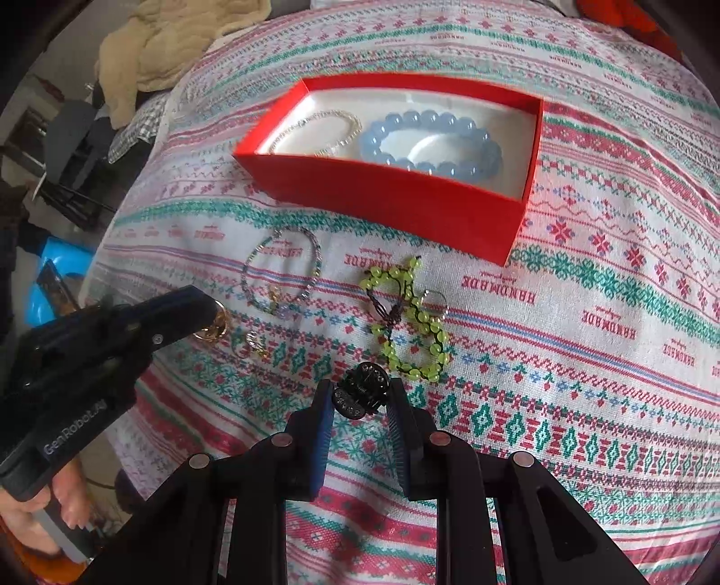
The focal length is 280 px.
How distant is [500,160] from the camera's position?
109mm

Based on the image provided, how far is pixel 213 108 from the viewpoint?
27.7 cm

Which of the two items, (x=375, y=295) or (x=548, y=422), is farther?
(x=375, y=295)

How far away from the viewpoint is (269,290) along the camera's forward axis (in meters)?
0.176

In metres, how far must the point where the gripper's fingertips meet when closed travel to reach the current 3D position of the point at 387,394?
0.021

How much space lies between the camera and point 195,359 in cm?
17.3

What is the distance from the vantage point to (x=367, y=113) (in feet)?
0.479

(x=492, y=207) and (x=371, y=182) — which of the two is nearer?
(x=492, y=207)

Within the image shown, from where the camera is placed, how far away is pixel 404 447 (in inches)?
3.07

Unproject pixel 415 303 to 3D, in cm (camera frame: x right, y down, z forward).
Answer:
(2.9, -0.7, 14.5)

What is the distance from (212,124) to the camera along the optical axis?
0.265m

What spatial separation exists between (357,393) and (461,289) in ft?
0.246

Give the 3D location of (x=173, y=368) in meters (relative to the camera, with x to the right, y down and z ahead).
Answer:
(-0.145, 0.040, 0.176)

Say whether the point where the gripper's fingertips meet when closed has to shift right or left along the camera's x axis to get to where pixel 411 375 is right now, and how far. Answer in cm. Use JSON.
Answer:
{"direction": "right", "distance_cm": 2.4}

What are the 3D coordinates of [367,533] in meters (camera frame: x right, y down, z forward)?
(0.003, 0.108, 0.107)

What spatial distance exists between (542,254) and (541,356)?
0.185 feet

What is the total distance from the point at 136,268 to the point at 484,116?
13.99 inches

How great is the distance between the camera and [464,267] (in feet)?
0.458

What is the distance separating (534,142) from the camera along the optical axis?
9.0 cm

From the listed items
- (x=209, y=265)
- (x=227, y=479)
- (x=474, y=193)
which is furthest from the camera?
(x=209, y=265)

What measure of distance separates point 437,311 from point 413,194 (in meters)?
0.060

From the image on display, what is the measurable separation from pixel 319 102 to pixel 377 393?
20.3cm

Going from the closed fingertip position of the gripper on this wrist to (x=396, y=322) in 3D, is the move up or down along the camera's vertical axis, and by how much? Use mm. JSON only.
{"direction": "up", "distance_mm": 34}

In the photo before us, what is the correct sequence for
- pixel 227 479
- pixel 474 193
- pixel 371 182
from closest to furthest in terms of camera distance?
1. pixel 227 479
2. pixel 474 193
3. pixel 371 182

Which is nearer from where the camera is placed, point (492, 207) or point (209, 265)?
point (492, 207)

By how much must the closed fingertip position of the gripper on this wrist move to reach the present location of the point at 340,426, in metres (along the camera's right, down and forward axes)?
(-0.012, 0.021, 0.007)
